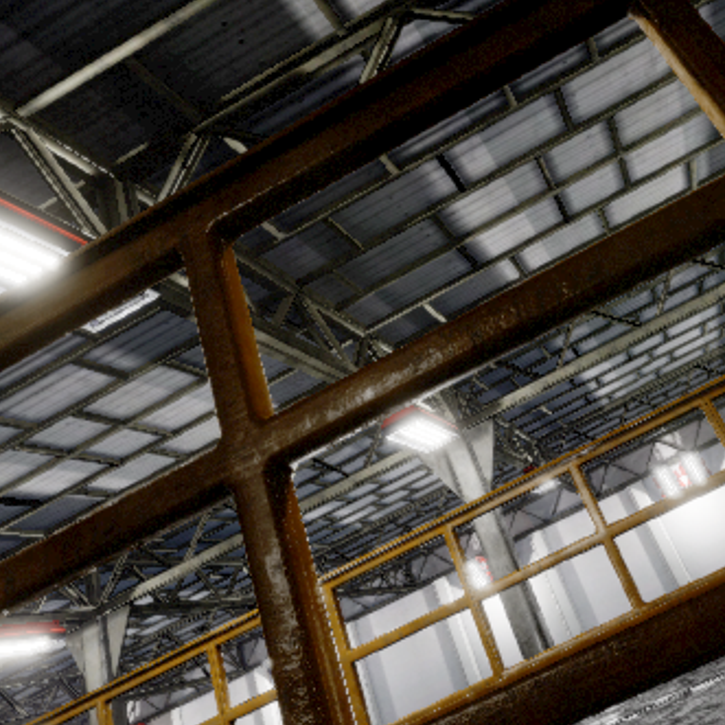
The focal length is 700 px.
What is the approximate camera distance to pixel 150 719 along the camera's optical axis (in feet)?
104

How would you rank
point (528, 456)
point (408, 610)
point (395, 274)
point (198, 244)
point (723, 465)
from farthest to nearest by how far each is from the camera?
point (408, 610), point (723, 465), point (528, 456), point (395, 274), point (198, 244)

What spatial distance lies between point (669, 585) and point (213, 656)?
21.9 m

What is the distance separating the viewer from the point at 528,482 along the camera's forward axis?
4951 mm

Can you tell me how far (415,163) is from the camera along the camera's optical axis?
283 inches

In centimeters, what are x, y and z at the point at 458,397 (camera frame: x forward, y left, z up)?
(1363, -192, -61)

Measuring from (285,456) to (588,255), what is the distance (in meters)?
0.60

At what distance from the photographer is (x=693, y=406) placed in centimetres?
454

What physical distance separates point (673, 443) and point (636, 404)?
235 inches

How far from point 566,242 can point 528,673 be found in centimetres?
957

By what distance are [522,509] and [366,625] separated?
7274mm

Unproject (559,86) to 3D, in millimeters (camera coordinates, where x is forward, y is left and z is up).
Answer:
(6703, -2031, 2857)

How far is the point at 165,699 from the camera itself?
104 ft

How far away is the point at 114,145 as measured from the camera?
6056mm

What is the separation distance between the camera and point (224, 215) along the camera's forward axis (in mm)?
1430

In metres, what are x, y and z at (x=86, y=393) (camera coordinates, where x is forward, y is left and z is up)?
(9.60, 3.34, -0.28)

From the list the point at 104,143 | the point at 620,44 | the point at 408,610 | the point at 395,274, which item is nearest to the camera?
the point at 104,143

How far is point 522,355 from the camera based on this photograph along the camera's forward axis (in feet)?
43.9

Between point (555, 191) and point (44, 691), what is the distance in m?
23.0

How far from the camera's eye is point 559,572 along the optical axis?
25.3 metres

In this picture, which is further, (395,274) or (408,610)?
(408,610)

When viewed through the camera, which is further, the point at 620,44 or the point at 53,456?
the point at 53,456
